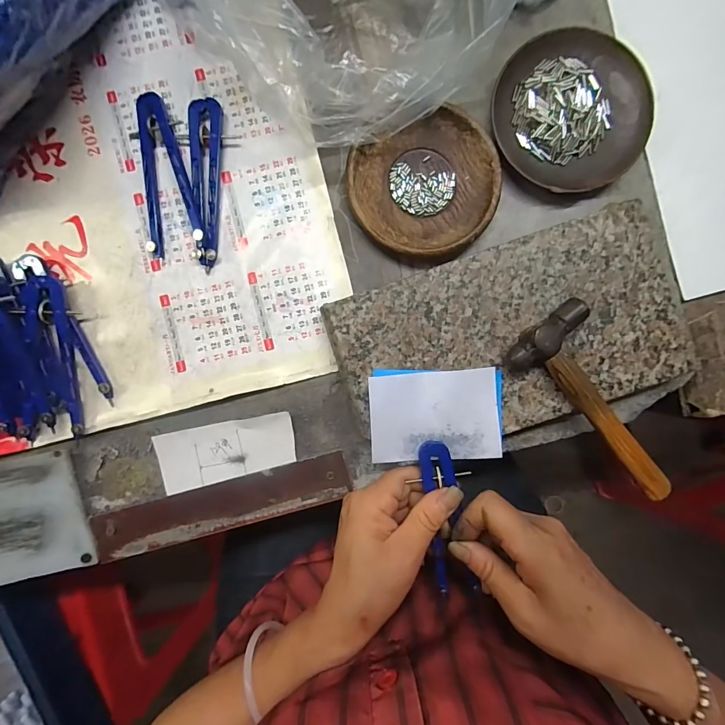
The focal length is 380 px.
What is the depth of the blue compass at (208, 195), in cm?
29.1
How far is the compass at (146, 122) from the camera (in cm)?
29.0
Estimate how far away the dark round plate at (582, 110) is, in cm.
28.6
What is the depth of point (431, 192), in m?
0.280
